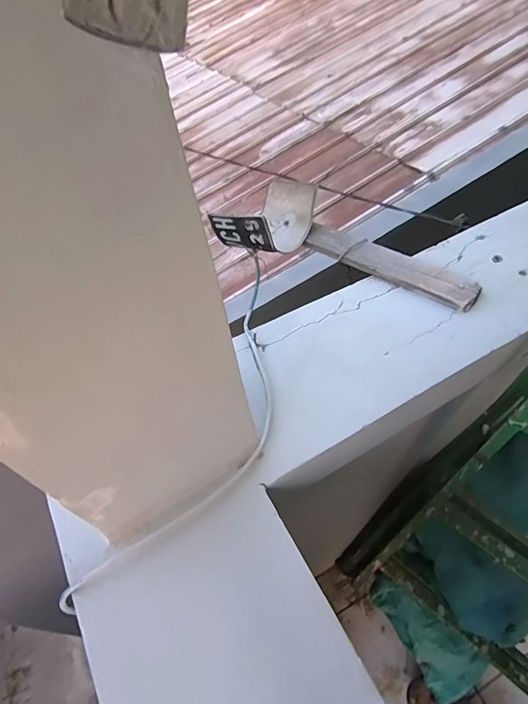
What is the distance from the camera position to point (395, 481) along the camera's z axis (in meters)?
0.879

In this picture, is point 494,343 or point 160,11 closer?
point 160,11

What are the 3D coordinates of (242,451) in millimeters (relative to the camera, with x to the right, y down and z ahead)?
(-25, 113, 456)

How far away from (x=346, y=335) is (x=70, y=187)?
0.444 metres

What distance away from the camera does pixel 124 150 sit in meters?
0.203

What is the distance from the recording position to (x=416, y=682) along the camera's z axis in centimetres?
102.5

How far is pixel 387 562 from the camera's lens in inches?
39.22

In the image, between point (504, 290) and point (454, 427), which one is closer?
point (504, 290)

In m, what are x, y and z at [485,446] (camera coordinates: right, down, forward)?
(0.359, 0.153, 0.644)

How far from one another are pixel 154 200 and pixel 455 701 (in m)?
1.292

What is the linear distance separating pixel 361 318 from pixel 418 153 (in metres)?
2.317

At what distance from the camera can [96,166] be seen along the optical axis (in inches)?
7.91

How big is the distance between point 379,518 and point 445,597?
23.0 cm

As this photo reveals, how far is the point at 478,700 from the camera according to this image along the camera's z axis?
1.034 m

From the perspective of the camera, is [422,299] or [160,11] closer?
[160,11]

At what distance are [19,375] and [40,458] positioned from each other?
0.302ft

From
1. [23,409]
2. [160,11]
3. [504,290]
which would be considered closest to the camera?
[160,11]

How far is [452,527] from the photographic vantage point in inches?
30.70

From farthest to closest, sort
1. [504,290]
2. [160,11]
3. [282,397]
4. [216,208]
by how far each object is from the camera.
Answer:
[216,208] > [504,290] > [282,397] > [160,11]

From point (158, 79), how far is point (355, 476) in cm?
85.3

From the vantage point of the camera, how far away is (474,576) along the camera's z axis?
80.9 centimetres

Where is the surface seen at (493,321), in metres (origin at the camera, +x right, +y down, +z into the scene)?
(0.335, -0.045, 0.581)

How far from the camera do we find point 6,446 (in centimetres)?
27.8
